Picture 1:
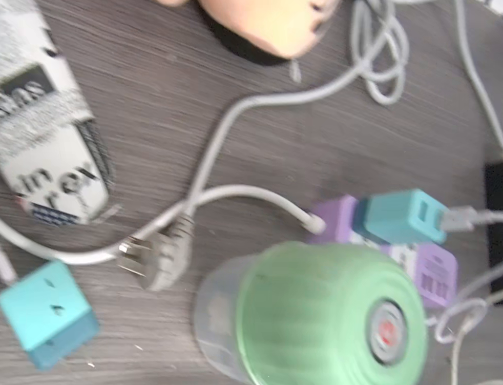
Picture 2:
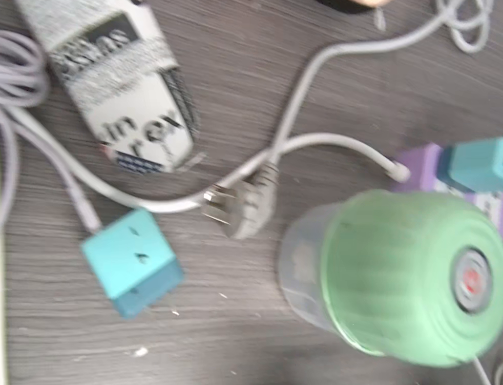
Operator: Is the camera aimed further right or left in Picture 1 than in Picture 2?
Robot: Right.
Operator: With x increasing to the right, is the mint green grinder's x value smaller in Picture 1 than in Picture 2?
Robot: Yes.
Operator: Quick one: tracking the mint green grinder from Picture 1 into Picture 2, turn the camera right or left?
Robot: Right.
